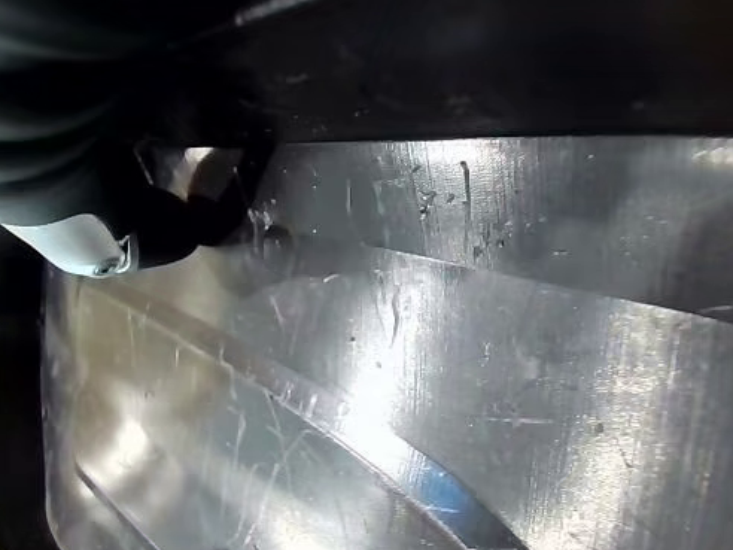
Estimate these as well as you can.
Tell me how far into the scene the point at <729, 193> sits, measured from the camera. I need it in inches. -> Estimated at 2.2 inches.
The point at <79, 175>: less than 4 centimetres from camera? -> No.
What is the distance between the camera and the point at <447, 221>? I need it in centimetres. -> Its depth is about 7.4 centimetres.
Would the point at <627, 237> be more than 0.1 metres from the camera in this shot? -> No.
